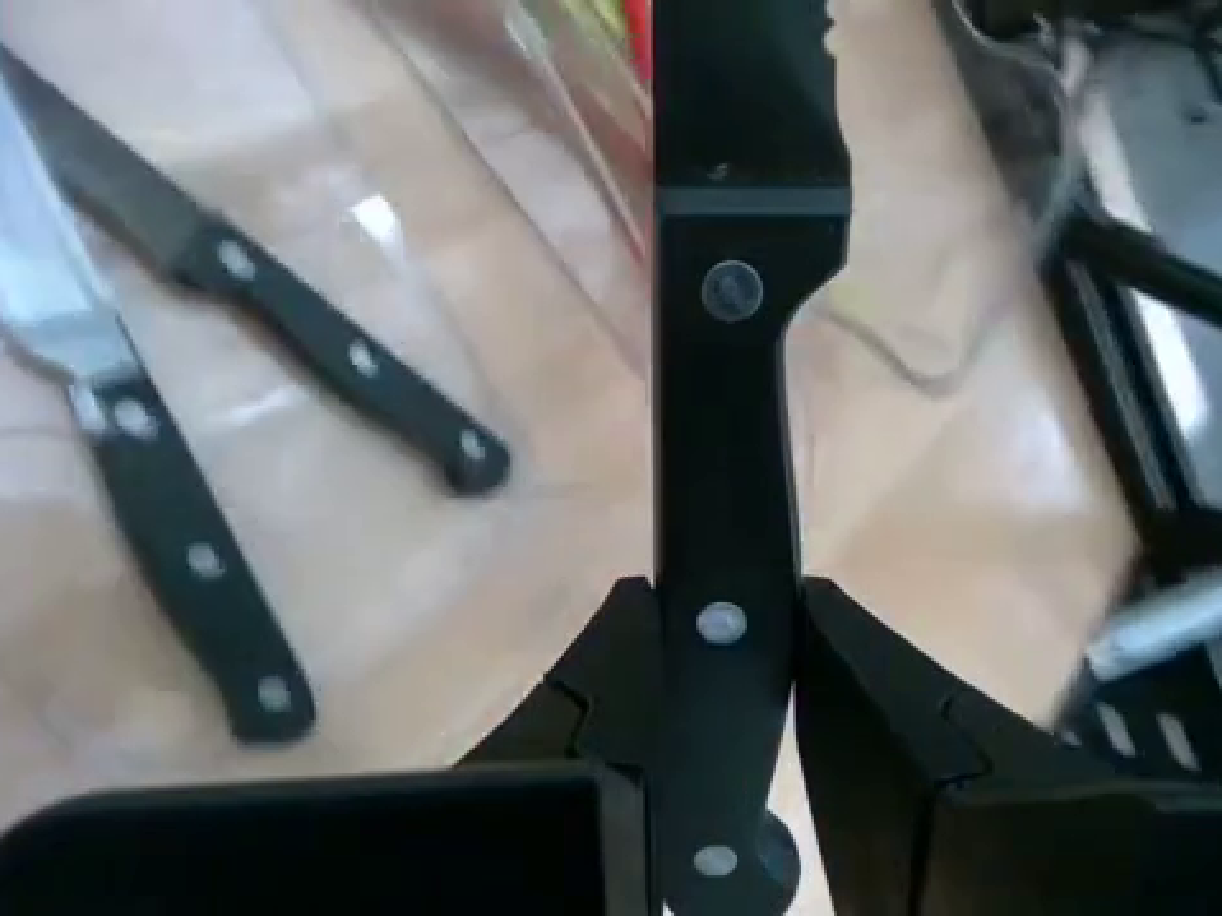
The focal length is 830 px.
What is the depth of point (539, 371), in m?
0.278
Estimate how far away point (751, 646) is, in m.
0.094
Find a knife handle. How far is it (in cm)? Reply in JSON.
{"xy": [172, 521], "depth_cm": 19.0}
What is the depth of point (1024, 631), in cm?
46.2
